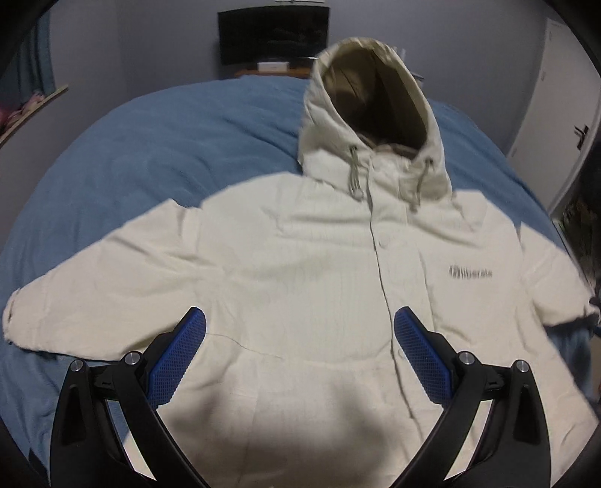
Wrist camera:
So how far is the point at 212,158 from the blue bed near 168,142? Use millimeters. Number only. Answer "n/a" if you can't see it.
154
